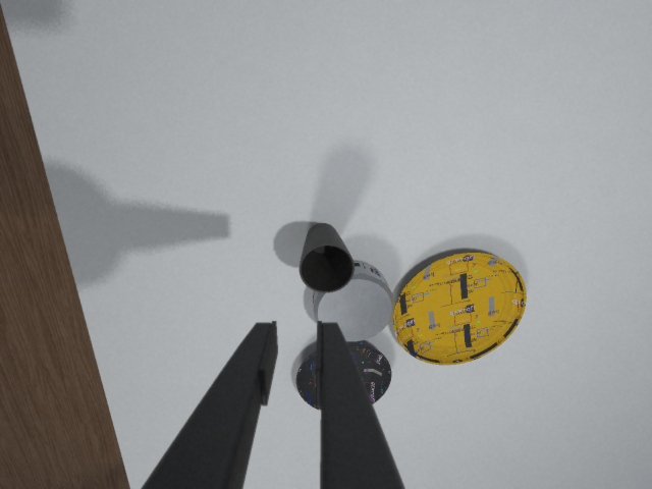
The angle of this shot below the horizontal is 66°.
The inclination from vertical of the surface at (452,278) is 90°.
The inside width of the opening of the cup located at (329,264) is 4.4 cm.
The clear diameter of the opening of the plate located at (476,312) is 14.7 cm.
